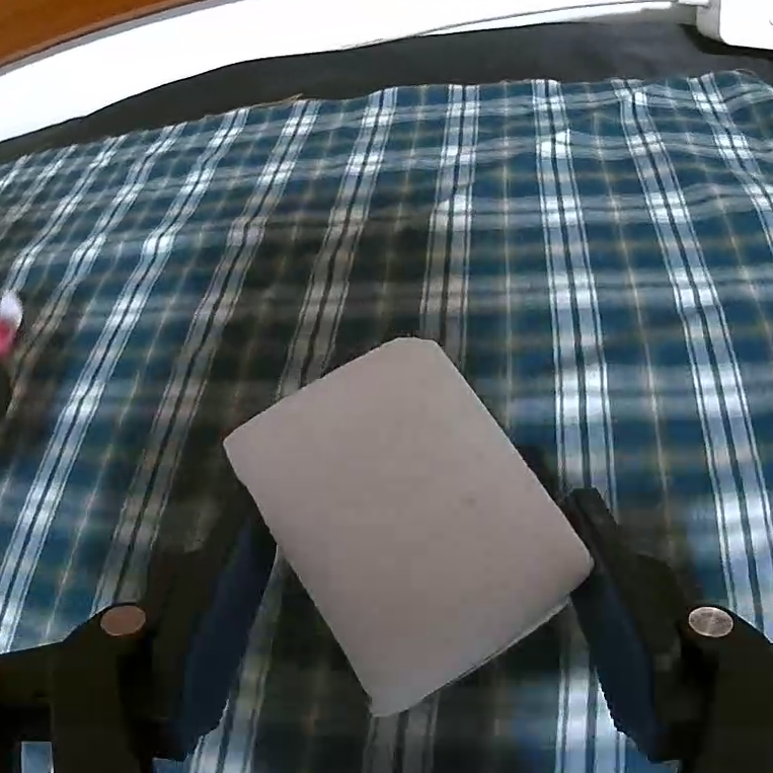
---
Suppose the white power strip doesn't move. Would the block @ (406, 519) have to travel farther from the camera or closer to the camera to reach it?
Farther.
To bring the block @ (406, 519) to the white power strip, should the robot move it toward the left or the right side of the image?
Right.
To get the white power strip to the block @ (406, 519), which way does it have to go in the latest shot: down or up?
Down.
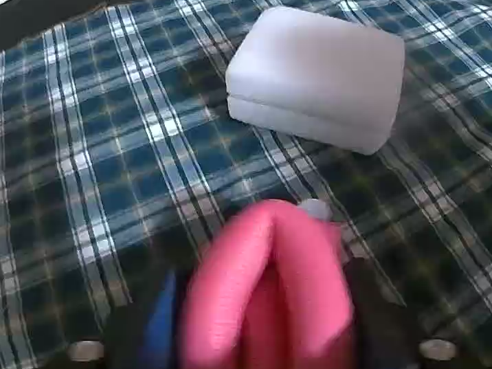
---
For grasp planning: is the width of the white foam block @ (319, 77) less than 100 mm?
Yes.
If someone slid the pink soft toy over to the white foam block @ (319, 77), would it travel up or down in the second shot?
Up.
